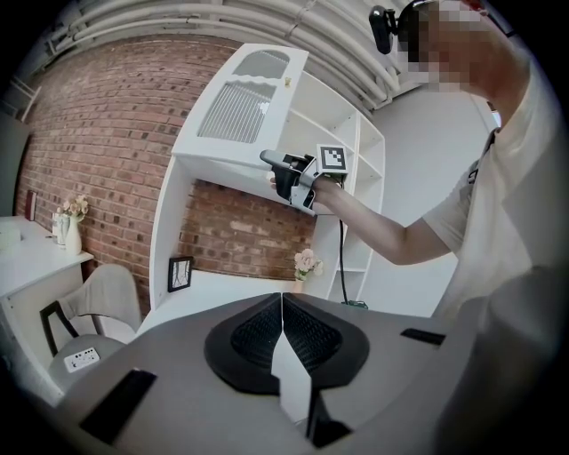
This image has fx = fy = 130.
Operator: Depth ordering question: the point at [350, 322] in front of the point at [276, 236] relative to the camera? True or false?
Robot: True.
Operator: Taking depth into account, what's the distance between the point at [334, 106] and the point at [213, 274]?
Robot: 1132 mm.
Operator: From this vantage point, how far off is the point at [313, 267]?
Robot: 610 mm.
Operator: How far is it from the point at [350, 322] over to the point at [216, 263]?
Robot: 735 mm.
